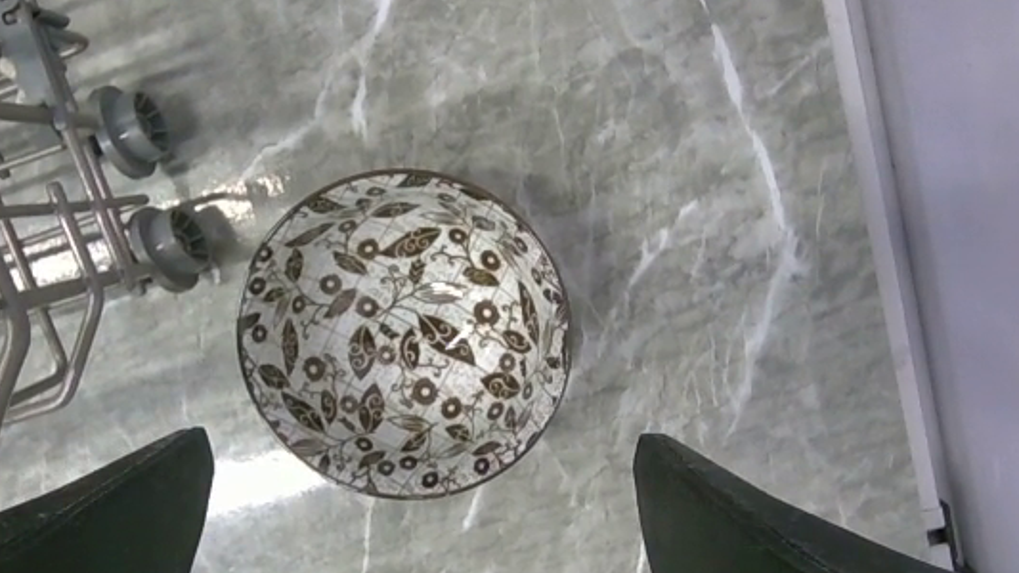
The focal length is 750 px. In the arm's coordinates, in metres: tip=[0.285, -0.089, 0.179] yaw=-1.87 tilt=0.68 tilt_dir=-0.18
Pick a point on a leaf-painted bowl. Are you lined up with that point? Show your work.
Leaf-painted bowl: at (406, 312)
Where the gripper would land if it went straight down: (474, 323)
Error right in the picture ≈ -0.027 m
Error up in the picture ≈ 0.004 m
Picture right, in the arm's axes = (cos(yaw), sin(yaw)) = (cos(-1.87), sin(-1.87)) = (-0.295, -0.956)
Picture up, in the arm's axes = (-sin(yaw), cos(yaw)) = (0.956, -0.295)
Move = error right · picture right + error up · picture up = -0.027 · (-0.295, -0.956) + 0.004 · (0.956, -0.295) = (0.012, 0.025) m
Goal = tip + move = (0.285, -0.089) + (0.012, 0.025) = (0.297, -0.064) m
Distance to move = √(0.012² + 0.025²) = 0.028 m
Lined up (within 0.02 m)? 0.028 ≥ 0.02, so no
